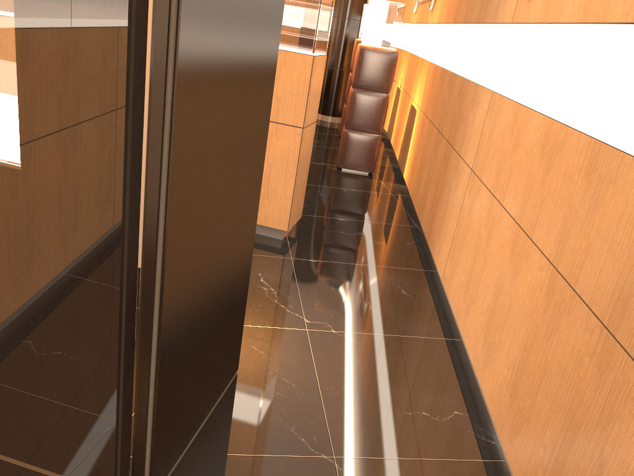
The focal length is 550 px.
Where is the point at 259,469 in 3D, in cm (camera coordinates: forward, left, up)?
(220, 23, -93)

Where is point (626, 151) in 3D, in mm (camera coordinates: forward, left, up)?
(1819, -1024, 286)

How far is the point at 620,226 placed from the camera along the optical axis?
1773mm

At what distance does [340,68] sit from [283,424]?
8150mm

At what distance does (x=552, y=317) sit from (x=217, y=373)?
60.2 inches

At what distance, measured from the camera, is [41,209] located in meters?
0.44

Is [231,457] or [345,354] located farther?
[345,354]

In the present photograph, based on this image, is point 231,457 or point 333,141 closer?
point 231,457

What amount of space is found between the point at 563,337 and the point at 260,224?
2779 millimetres

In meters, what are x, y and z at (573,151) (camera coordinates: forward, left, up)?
(2.20, -1.03, 0.35)

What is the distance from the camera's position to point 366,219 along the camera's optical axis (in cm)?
528

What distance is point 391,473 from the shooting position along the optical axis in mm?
2296

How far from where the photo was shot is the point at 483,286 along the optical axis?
3.02 metres

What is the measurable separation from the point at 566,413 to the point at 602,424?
0.23 meters

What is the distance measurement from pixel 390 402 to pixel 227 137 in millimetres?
2184

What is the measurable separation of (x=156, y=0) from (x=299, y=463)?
2045 mm

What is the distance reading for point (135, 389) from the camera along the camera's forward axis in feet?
2.62

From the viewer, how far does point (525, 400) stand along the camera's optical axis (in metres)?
2.26

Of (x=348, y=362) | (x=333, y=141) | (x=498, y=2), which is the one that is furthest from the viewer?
(x=333, y=141)

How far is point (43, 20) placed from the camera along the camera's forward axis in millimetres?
395

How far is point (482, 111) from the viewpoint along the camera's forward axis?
143 inches

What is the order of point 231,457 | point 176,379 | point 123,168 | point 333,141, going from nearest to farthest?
point 123,168 → point 176,379 → point 231,457 → point 333,141

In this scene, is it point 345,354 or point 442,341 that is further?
point 442,341
